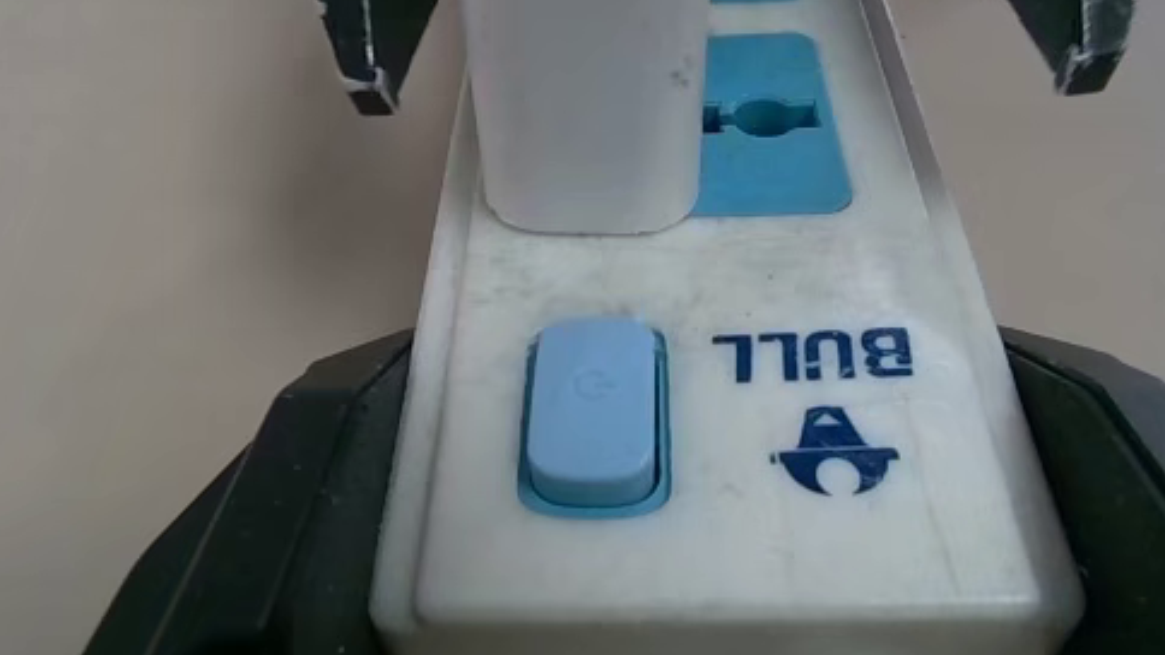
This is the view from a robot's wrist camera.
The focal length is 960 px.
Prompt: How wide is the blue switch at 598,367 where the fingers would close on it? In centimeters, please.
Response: About 1.2cm

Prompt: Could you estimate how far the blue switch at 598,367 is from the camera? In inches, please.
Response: About 3.4in

